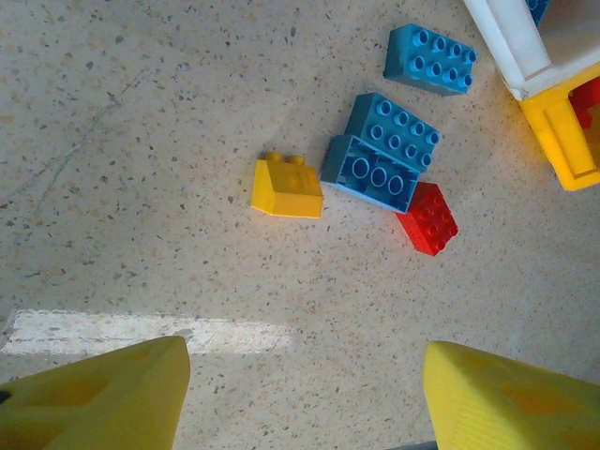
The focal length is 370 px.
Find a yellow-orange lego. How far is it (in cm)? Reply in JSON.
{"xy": [286, 189], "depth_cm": 19.9}
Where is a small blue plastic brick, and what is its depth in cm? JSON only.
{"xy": [424, 60], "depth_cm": 23.4}
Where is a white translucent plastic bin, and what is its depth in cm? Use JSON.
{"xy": [536, 60], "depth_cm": 25.8}
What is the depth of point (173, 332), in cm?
21.5
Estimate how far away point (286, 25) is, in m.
0.211
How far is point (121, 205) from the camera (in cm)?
18.9
